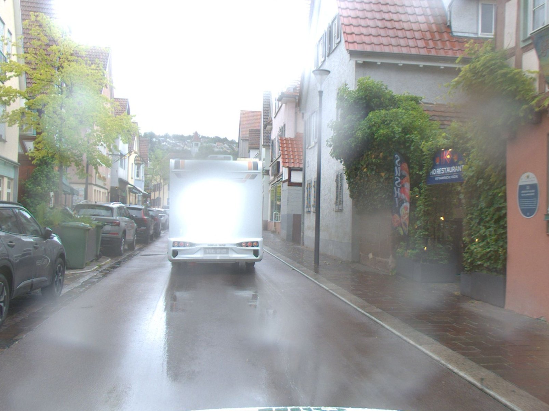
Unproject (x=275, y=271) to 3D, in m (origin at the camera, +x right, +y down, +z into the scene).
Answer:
(0.01, 1.60, 14.04)

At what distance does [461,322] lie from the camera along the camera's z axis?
24.4 feet

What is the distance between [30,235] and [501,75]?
6.65m

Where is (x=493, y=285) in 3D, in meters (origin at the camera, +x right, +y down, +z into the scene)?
(3.59, 1.25, 9.07)

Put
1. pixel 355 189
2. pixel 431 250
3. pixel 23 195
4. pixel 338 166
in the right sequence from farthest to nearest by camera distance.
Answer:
pixel 23 195
pixel 338 166
pixel 355 189
pixel 431 250

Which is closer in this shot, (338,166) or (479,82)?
(479,82)

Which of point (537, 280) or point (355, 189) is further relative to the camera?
point (355, 189)

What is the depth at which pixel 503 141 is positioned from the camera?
882 centimetres

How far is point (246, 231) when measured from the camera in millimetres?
12887

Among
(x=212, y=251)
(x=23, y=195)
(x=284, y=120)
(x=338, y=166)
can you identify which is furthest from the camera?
(x=284, y=120)

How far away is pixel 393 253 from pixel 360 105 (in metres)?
3.57

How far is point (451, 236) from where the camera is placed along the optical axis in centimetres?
1178

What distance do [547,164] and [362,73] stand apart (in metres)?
9.17

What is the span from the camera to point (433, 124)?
1332 centimetres

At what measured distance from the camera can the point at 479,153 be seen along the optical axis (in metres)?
9.23

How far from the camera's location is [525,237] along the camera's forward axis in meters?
8.21

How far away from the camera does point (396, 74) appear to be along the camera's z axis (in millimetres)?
16398

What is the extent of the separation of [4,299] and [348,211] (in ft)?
38.4

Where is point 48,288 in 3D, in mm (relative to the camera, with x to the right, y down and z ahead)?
(-3532, 1238, 8644)

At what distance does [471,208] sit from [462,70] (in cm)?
249

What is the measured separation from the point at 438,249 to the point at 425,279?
773mm

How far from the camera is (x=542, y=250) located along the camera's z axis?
783cm
